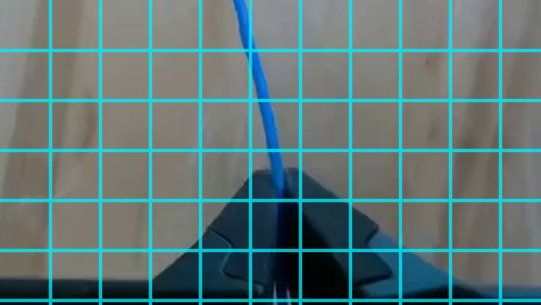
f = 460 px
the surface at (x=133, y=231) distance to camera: 4.8 inches
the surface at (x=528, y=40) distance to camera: 4.5 inches
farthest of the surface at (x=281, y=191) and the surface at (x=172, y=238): the surface at (x=172, y=238)
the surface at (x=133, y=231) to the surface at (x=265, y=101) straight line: 2.0 inches
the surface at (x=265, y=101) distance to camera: 4.7 inches
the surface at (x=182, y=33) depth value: 4.6 inches
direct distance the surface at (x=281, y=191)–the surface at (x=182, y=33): 2.1 inches
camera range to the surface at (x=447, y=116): 4.6 inches
